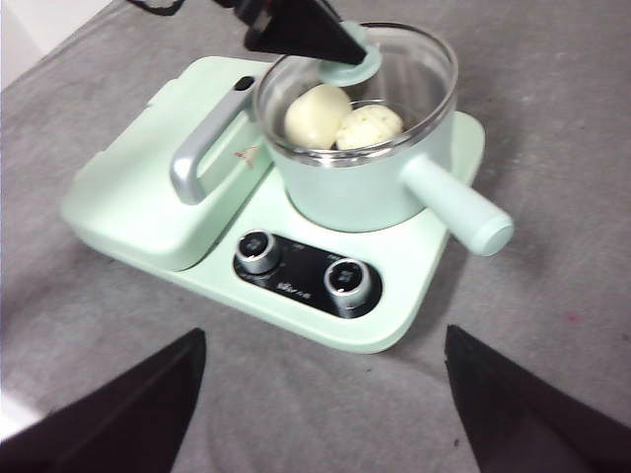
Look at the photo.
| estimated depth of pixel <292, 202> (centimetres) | 40 |
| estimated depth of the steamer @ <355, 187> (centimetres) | 32 |
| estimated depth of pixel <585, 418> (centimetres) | 8 |
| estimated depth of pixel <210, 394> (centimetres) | 38 |
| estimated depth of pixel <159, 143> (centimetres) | 45 |
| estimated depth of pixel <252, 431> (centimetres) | 35 |
